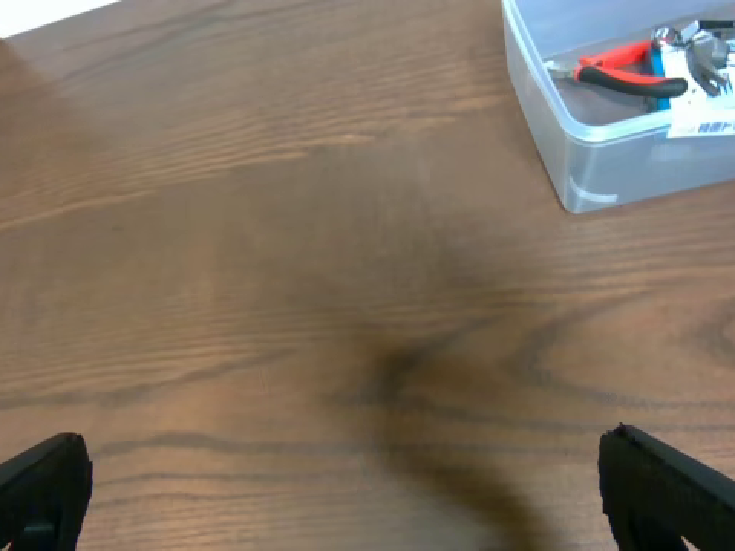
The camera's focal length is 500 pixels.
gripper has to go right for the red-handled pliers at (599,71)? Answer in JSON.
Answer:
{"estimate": true}
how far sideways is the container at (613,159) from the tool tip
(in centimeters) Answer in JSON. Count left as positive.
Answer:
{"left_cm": -14.7}
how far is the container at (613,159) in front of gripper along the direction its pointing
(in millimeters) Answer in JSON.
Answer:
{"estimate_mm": 218}
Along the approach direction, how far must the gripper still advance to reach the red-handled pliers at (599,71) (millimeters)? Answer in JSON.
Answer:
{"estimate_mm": 334}
